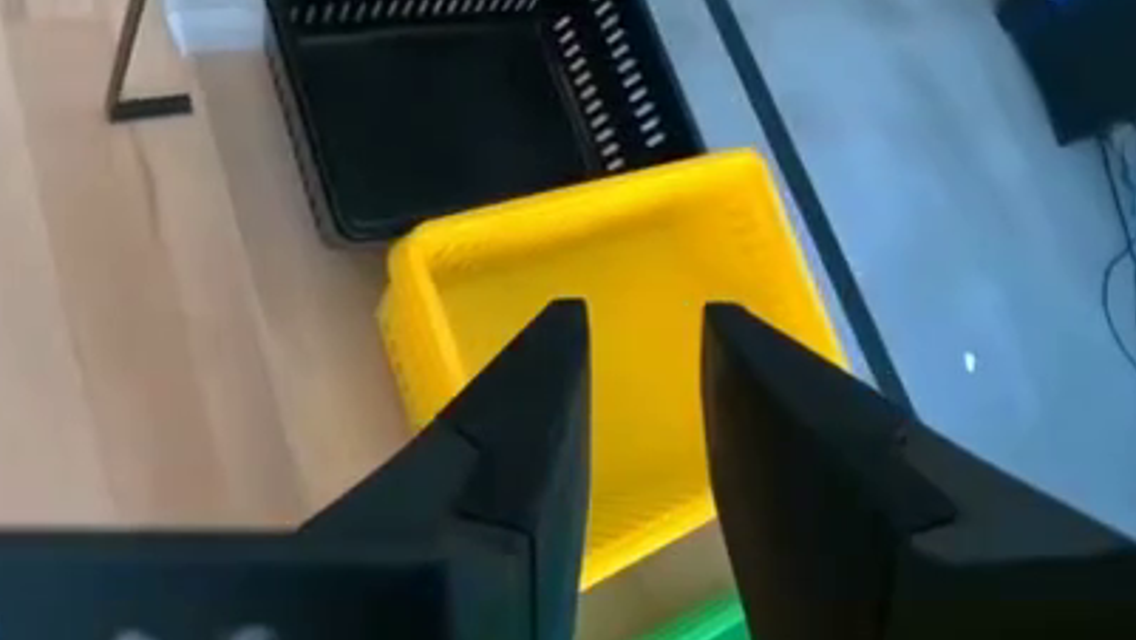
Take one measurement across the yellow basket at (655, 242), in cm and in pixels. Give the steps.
Actual size ~ 12.7 cm
Edge pixels: (549, 192), (684, 531)
Size in the image = sqrt((684 - 549)**2 + (531 - 192)**2) = 365 px
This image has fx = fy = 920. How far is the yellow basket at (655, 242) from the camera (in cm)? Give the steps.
Depth = focal length * actual size / size in the image = 920 * 12.7 / 365 = 32.0 cm
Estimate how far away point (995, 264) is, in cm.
215.3
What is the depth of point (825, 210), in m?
1.931
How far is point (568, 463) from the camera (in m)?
0.077
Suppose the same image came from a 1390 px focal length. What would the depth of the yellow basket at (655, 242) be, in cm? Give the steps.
Depth = focal length * actual size / size in the image = 1390 * 12.7 / 365 = 48.4 cm
